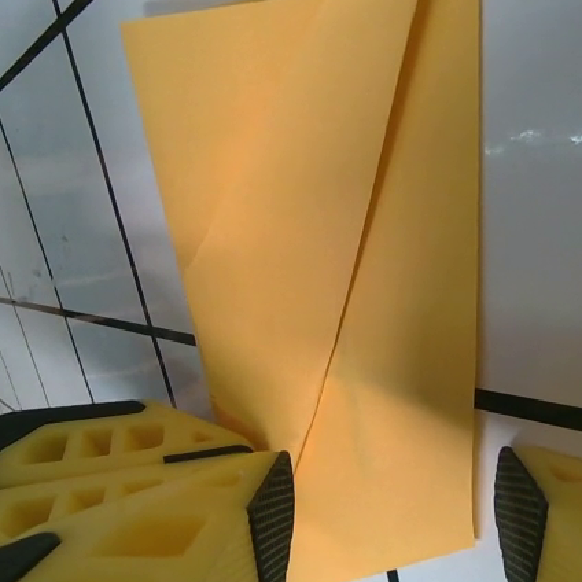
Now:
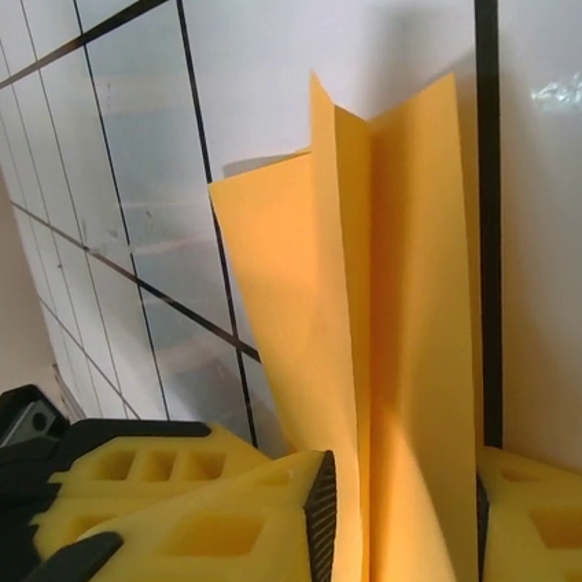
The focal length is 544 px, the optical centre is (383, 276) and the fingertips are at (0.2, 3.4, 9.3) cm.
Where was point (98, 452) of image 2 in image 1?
[25, 440]
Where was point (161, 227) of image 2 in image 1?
[78, 250]
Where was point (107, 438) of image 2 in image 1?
[34, 427]
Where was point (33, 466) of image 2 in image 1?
out of view
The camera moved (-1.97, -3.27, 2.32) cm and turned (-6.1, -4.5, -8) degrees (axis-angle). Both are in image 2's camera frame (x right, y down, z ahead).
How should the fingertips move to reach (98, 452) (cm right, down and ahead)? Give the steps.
Same point in image 1: (25, 440)
Lens distortion: small
Without the rotation = (25, 440) rotated by (6.1, 4.5, 8) degrees = (76, 328)
Parallax in y = 328 − 452 = -124 px
Pixels from centre = 328 − 276 = 52 px
Depth = (focal length × move down − pixels from centre × move ahead) / parallax = (544 × (-3.27) − 52 × 2.32) / (-124) = (-1778.88 − 120.64) / (-124) = -1899.52 / (-124) = 15.3 cm
Right of the camera = (x − centre x) × depth / focal length = (98 − 383) × 15.3 / 544 = -8.0 cm
Down from the camera = (y − centre y) × depth / focal length = (452 − 276) × 15.3 / 544 = 5.0 cm
From the fingertips = (right, down, depth) − fingertips = (-8.0, 5.0, 15.3) − (0.2, 3.4, 9.3) = (-8.2, 1.6, 6.0) cm
Is that point where the fingertips would close? no
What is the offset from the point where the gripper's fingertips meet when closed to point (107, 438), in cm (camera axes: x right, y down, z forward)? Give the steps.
Same point in image 1: (34, 427)
Lens distortion: small
Without the rotation = (34, 427) rotated by (6.1, 4.5, 8) degrees = (85, 317)
Parallax in y = 317 − 438 = -121 px
Pixels from centre = 317 − 276 = 41 px
Depth = (focal length × move down − pixels from centre × move ahead) / parallax = (544 × (-3.27) − 41 × 2.32) / (-121) = (-1778.88 − 95.12) / (-121) = -1874 / (-121) = 15.5 cm
Right of the camera ≈ -8.0 cm
Down from the camera ≈ 4.7 cm
From the fingertips = (right, down, depth) − fingertips = (-8.0, 4.7, 15.5) − (0.2, 3.4, 9.3) = (-8.2, 1.3, 6.2) cm
Is that point where the fingertips would close? no
